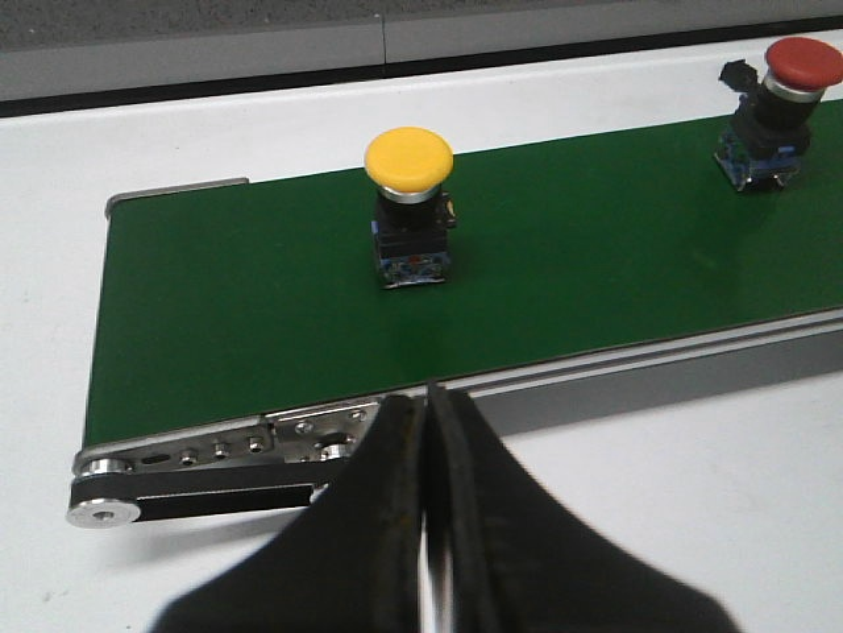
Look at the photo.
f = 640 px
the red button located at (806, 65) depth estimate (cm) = 30.3
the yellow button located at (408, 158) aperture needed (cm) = 3.6
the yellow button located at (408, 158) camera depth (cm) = 26.6
